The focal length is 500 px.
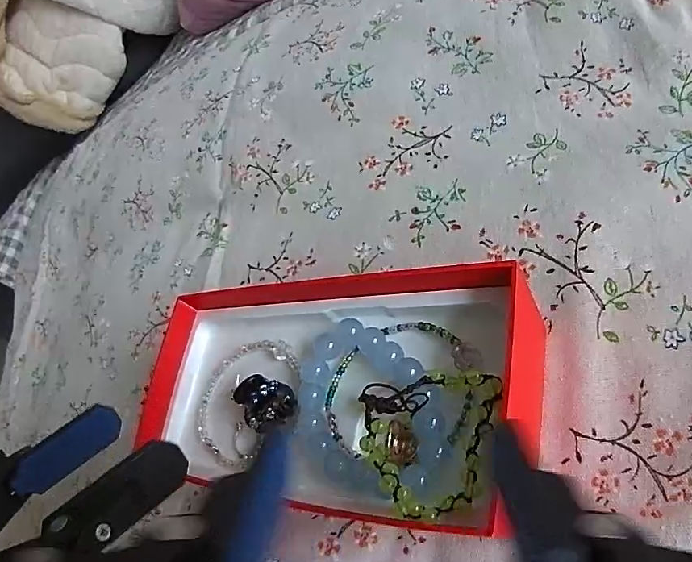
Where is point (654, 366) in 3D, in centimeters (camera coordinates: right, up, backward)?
(12.1, -3.3, -16.7)

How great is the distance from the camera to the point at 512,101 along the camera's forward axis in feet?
0.86

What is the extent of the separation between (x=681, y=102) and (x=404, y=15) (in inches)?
8.02

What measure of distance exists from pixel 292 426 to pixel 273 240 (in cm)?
14.5

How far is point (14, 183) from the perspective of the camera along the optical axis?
81.0 centimetres

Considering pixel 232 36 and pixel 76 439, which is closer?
pixel 76 439

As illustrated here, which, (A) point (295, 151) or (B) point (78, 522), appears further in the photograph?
(A) point (295, 151)

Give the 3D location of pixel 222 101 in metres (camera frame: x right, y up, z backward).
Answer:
(-0.108, 0.154, -0.401)

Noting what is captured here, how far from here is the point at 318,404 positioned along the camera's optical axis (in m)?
0.20

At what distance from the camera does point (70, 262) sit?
1.724ft

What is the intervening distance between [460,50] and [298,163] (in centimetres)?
13.0

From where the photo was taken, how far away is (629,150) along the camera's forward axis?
21.1cm

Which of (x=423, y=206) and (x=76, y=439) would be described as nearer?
(x=76, y=439)

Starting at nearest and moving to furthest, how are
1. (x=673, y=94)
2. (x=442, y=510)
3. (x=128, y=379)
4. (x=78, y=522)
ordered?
(x=78, y=522)
(x=442, y=510)
(x=673, y=94)
(x=128, y=379)

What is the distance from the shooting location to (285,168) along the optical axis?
33.4 centimetres

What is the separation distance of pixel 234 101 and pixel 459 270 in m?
0.29

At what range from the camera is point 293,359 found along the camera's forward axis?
0.22m

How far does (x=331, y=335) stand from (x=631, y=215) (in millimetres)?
146

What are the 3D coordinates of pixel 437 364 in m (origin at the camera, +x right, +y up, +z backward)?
(0.034, -0.031, -0.179)

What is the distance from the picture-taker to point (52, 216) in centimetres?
59.8

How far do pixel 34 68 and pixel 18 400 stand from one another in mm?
475

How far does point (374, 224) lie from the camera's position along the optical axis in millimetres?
276

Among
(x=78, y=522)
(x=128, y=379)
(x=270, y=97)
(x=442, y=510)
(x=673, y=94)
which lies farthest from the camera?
(x=270, y=97)
